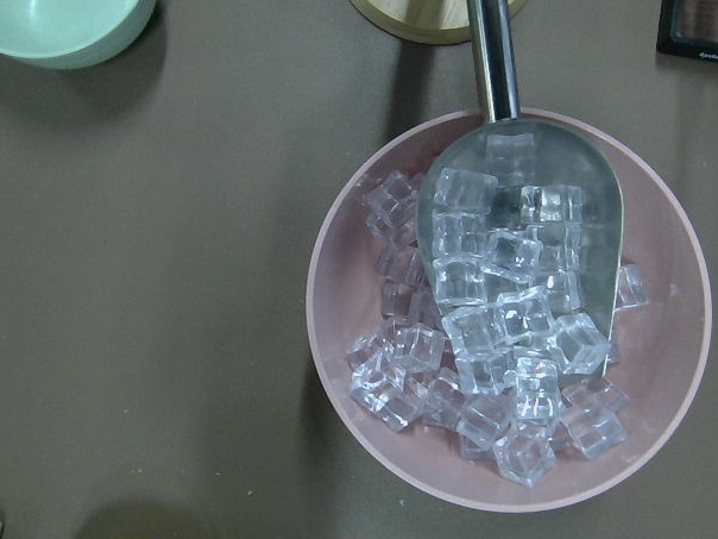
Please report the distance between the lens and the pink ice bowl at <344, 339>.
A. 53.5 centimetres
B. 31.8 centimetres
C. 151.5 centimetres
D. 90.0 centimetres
B. 31.8 centimetres

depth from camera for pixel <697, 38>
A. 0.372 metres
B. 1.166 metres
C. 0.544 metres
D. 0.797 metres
A. 0.372 metres

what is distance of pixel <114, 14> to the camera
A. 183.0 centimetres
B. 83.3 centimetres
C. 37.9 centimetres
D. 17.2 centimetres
C. 37.9 centimetres

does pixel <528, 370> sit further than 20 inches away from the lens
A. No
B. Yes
A. No

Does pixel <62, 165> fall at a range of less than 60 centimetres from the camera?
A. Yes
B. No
A. Yes

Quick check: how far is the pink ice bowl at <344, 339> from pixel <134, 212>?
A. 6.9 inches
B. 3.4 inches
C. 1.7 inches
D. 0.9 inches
A. 6.9 inches

